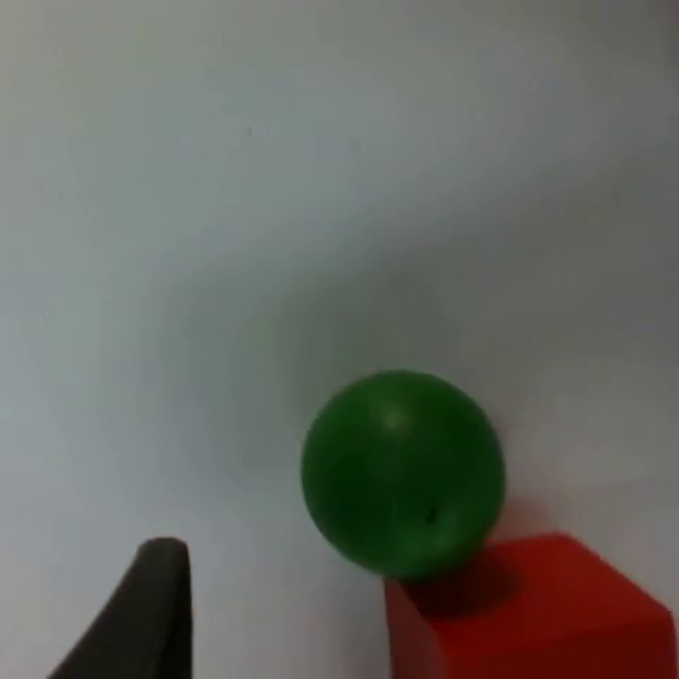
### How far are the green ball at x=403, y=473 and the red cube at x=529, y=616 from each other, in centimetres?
4 cm.

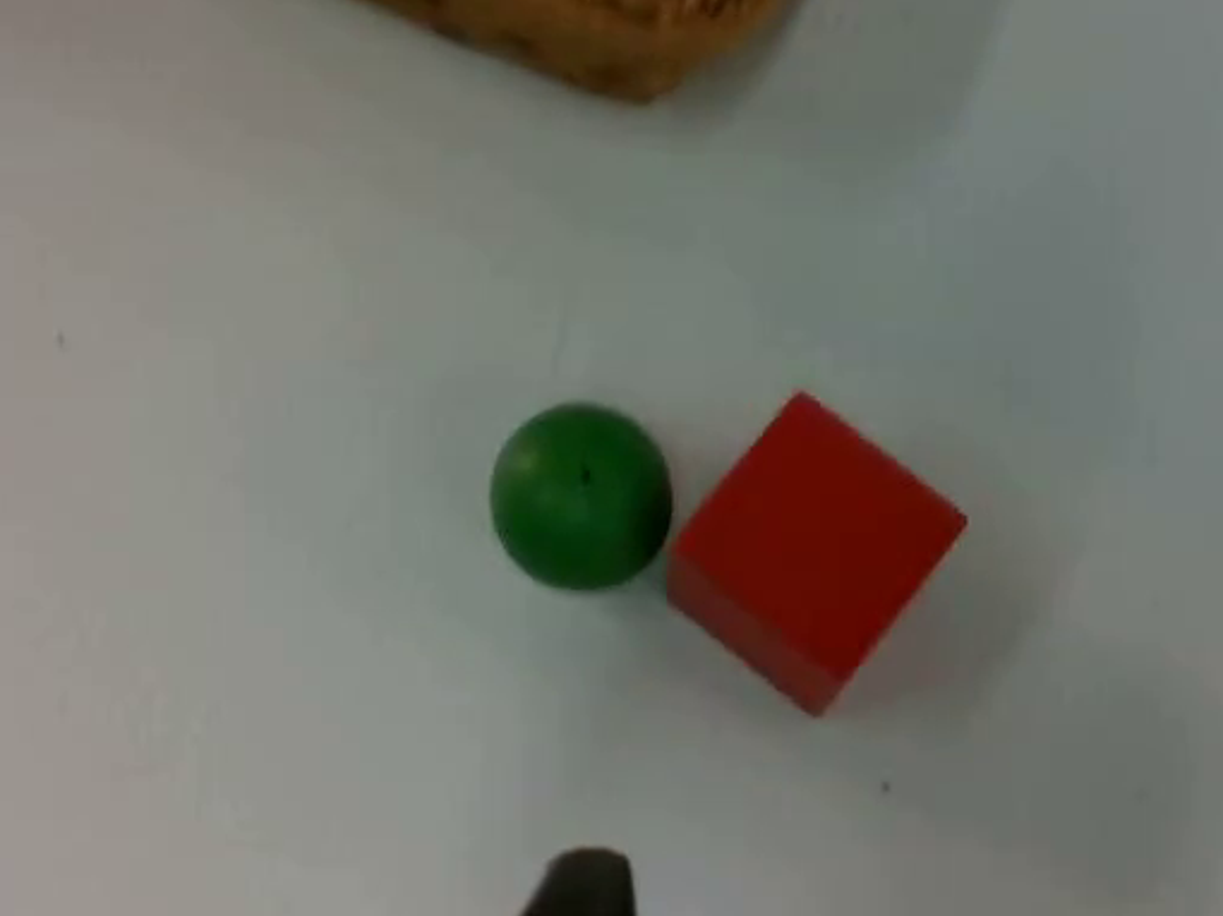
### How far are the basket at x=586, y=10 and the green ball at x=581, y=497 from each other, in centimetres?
11 cm.

